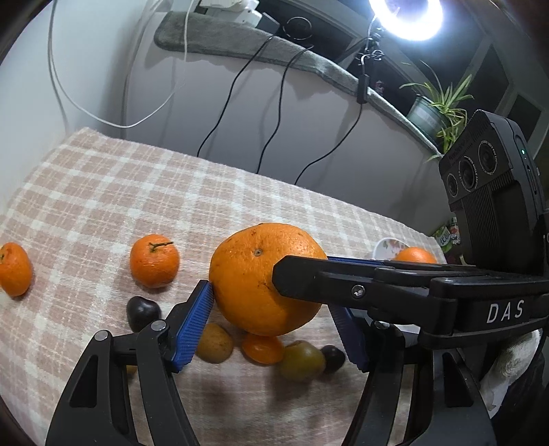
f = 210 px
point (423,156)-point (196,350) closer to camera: point (196,350)
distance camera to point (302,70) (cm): 31
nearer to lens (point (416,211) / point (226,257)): point (226,257)
